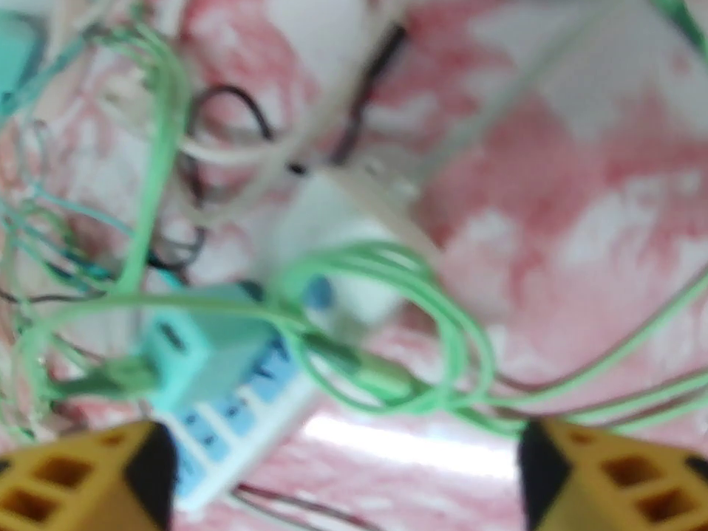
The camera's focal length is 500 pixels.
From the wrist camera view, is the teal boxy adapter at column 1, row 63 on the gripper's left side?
yes
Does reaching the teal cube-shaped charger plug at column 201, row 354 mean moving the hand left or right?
That's left.
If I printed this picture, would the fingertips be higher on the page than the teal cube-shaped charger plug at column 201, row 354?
No.
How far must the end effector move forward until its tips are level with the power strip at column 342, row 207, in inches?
3.5in along the approach axis.
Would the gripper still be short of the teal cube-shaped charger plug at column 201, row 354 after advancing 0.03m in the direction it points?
yes
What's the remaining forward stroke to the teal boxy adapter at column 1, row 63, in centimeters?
Around 18.4cm forward.
